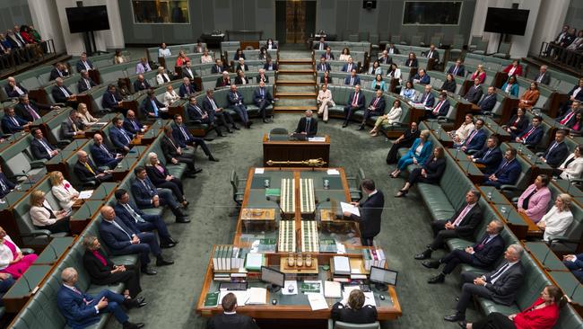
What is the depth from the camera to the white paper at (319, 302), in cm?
437.5
